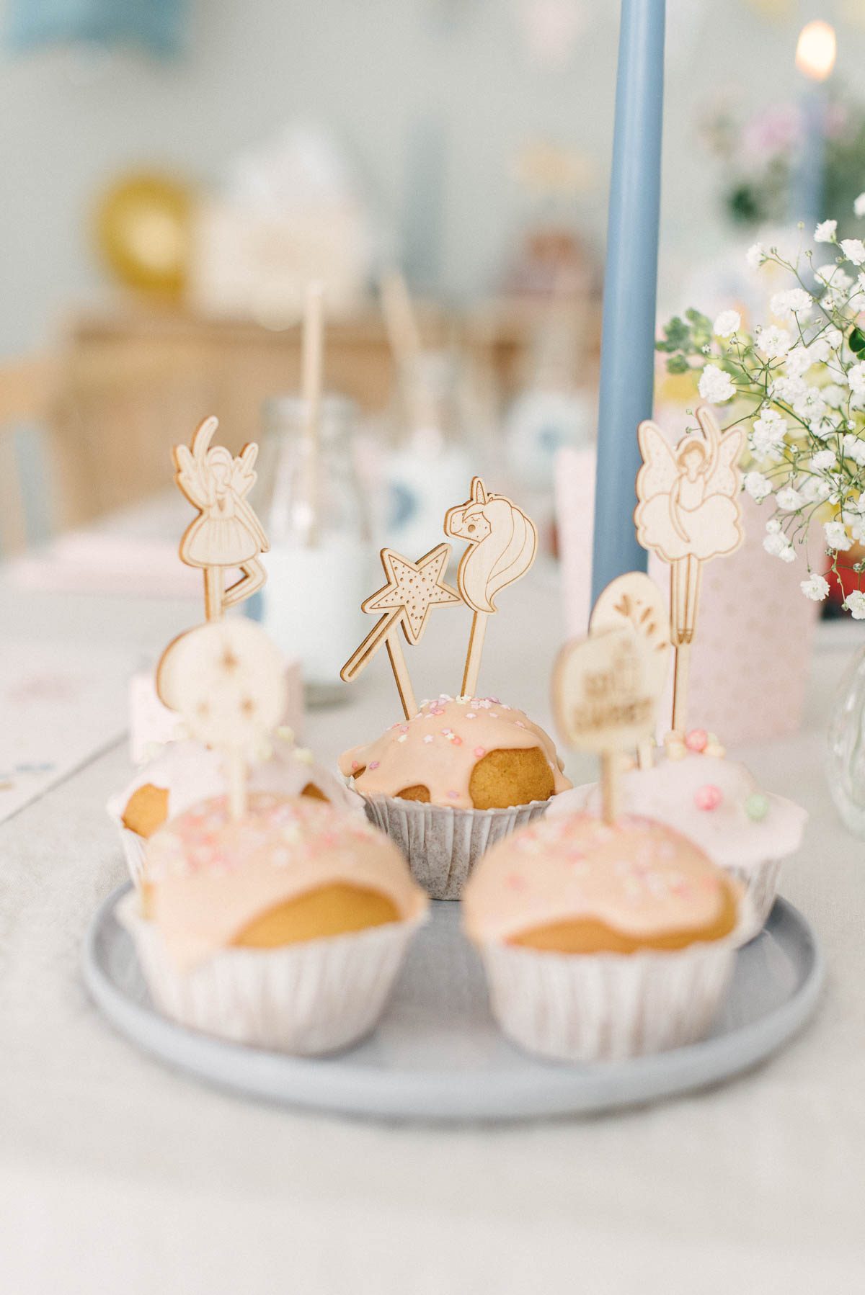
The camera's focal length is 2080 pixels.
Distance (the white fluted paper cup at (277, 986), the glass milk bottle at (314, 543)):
44.5 centimeters
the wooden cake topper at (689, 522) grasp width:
3.0 centimeters
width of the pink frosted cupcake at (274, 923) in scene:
7.1 centimeters
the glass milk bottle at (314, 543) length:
13.6 centimeters
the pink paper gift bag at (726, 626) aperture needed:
9.6 centimeters
